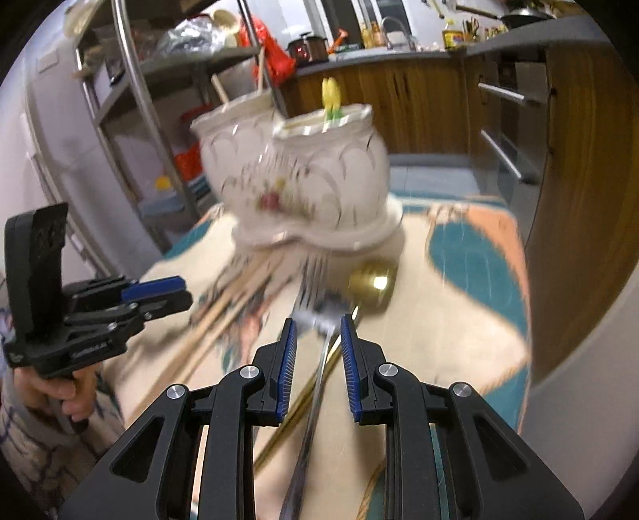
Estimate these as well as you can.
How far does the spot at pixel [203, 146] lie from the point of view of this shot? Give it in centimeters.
18.3
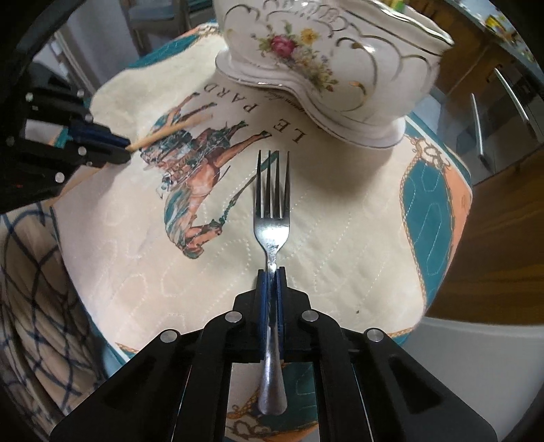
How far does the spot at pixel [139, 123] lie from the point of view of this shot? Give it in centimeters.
15.0
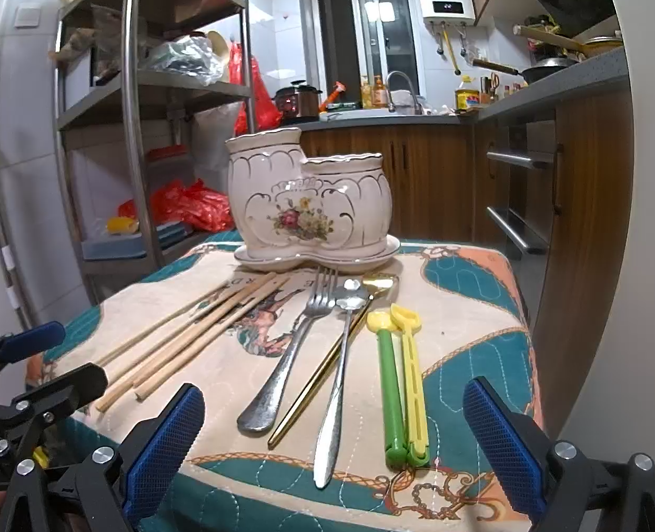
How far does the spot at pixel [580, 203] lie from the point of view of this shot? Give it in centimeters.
45.0
